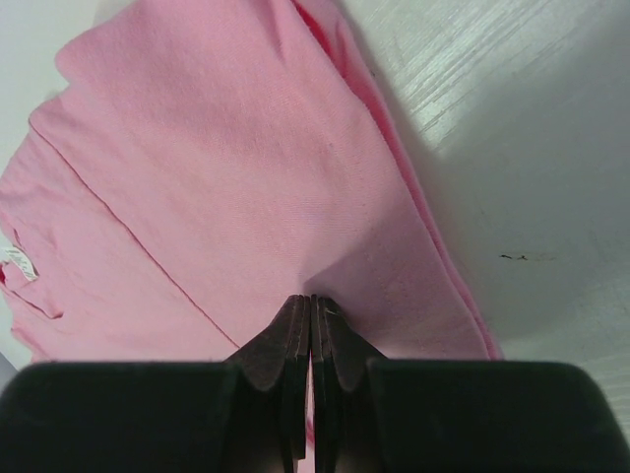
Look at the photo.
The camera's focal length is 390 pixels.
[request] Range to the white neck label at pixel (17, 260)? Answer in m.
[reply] 0.344
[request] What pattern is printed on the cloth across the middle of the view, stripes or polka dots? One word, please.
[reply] Plain
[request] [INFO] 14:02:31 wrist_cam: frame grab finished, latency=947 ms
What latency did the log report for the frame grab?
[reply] 947 ms
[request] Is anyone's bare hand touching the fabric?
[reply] No, no hand is visible.
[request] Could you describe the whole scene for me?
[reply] A piece of soft pink fabric, possibly a garment, lies on a pale, scuffed surface. Dark gripper jaws reach in from the bottom edge and cast a soft shadow over part of the cloth. A small whitish tag is visible at the left edge.
